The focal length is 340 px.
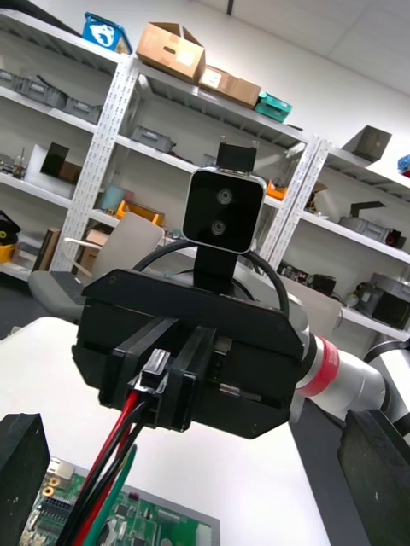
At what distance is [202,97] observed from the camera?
90.00 inches

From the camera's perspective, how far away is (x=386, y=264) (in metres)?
2.838

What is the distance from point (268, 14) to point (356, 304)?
2282 millimetres

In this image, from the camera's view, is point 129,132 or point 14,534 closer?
point 14,534

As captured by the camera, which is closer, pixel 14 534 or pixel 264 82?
pixel 14 534

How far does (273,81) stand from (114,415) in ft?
8.903

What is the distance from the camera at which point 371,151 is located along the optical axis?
7.373 feet

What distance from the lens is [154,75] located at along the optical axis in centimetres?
225.8

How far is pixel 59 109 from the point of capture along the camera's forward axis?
233.3 centimetres

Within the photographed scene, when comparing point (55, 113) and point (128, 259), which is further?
point (55, 113)

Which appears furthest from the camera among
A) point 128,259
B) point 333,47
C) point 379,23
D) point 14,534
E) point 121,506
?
point 333,47

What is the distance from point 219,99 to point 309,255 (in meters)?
1.421

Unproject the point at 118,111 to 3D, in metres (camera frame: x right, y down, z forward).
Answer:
(-0.578, -1.111, 2.298)

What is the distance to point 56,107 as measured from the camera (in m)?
2.309

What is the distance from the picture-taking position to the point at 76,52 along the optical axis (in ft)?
7.844

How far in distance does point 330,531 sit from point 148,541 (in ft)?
5.319

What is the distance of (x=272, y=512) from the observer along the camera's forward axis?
570 millimetres

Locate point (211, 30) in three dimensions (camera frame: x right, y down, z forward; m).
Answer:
(0.071, -1.848, 2.527)

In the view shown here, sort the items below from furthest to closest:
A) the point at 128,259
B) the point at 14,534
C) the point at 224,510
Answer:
the point at 128,259 → the point at 224,510 → the point at 14,534

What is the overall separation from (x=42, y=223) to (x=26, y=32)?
1.374m

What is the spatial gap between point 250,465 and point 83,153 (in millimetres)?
2574

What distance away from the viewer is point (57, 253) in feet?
7.537

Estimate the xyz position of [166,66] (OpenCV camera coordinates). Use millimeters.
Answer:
(-225, -1288, 2074)
